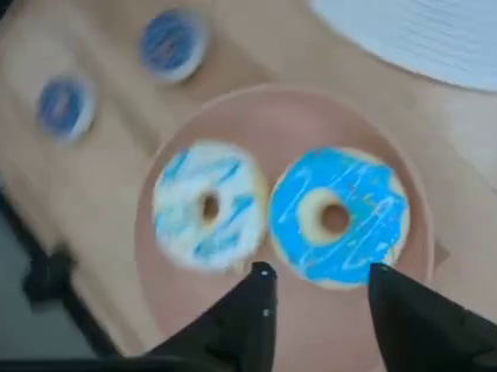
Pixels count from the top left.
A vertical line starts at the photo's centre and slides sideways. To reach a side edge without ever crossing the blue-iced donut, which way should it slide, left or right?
left

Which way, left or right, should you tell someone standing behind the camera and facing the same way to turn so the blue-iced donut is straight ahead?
right

